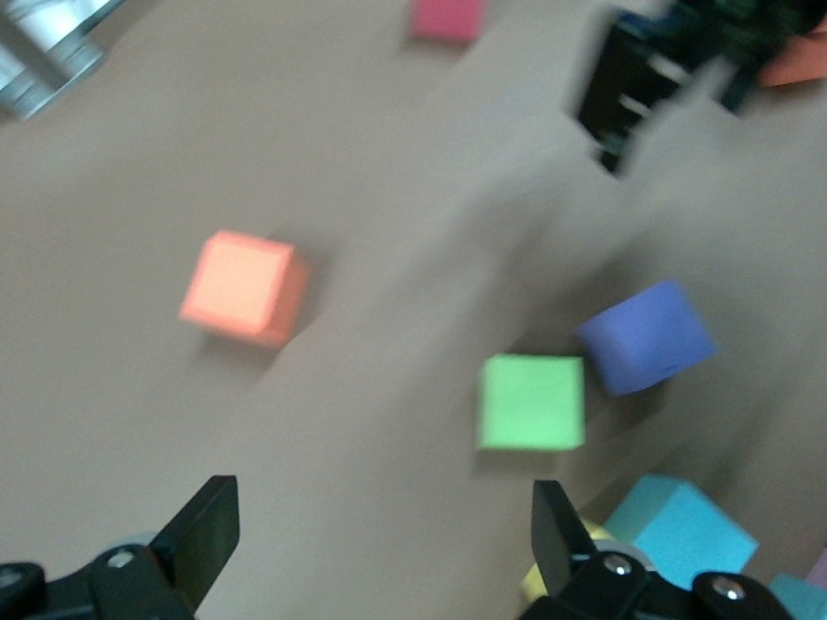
For a two-finger grasp, how wide is the blue cube near (648,339)? Report lengths in millimeters. A rough figure will do. Return JSON.
=> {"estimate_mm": 82}
Is the green block near (533,393) or is the pink cube near (452,20) the farther one from the camera? Return JSON.
=> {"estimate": "pink cube"}
